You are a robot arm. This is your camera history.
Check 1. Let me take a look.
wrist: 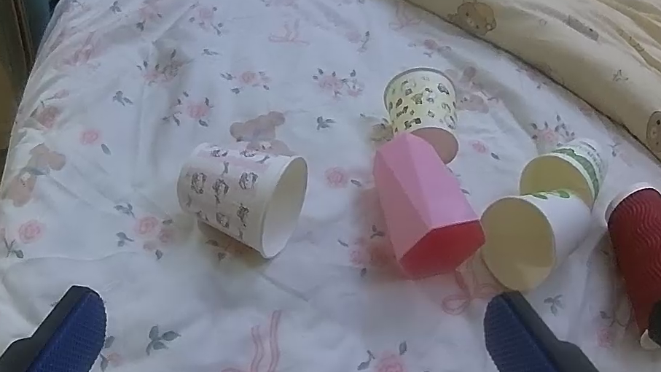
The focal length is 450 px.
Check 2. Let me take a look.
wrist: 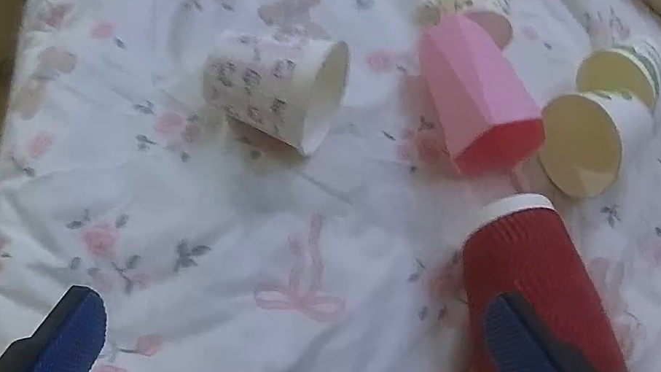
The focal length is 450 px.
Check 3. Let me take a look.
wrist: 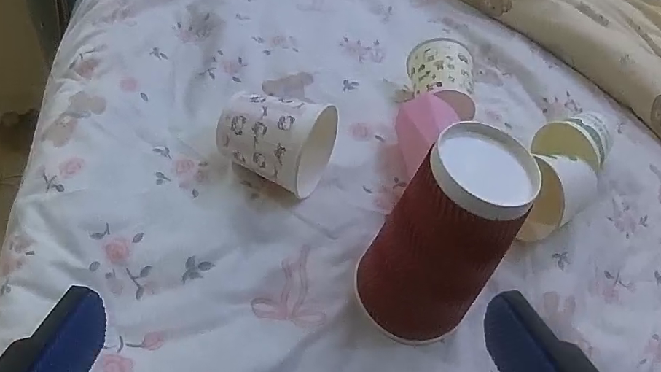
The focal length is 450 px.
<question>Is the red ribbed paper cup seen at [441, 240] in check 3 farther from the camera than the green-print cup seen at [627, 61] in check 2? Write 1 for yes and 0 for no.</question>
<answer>0</answer>
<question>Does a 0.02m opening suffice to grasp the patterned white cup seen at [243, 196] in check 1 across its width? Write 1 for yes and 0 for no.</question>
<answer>0</answer>
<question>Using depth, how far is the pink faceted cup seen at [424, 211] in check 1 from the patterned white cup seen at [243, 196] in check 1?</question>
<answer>0.118m</answer>
